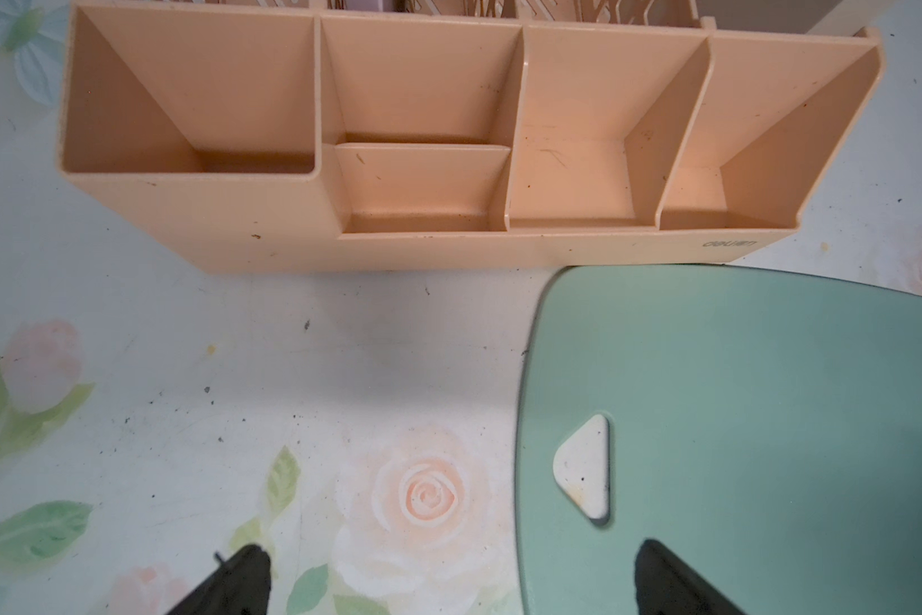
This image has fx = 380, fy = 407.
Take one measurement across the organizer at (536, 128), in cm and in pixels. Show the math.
True size: about 32.9 cm
Edges: (62, 122), (853, 122)
Apparent size = 853 - 62 = 791 px
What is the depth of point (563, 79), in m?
0.17
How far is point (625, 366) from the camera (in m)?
0.23
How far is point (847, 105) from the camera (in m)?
0.18
